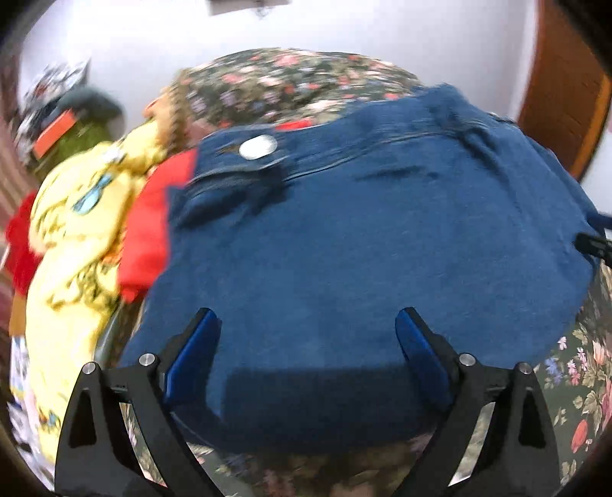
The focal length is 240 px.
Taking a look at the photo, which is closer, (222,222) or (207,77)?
(222,222)

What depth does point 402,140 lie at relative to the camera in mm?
152

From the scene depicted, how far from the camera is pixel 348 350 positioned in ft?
0.340

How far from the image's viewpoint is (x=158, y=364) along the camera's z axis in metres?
0.063

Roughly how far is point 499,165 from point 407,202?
0.352ft

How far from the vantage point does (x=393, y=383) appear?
0.091 meters

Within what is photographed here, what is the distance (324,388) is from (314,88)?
1.641 ft

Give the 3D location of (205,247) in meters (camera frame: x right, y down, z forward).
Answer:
(-0.065, 0.000, 0.142)

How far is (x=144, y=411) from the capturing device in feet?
0.135

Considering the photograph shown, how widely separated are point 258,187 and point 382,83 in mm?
399

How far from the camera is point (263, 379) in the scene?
10.1 centimetres

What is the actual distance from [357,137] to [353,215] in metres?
0.063

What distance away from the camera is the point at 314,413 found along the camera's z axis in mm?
89

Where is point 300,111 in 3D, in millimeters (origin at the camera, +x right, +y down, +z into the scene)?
(-11, -251, 385)

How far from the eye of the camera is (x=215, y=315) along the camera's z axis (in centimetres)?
10.6

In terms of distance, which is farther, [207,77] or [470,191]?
[207,77]

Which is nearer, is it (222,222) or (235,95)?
(222,222)

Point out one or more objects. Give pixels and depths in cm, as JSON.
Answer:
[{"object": "red garment", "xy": [147, 226], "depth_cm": 17.9}, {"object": "denim jacket", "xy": [363, 249], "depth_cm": 13.8}]
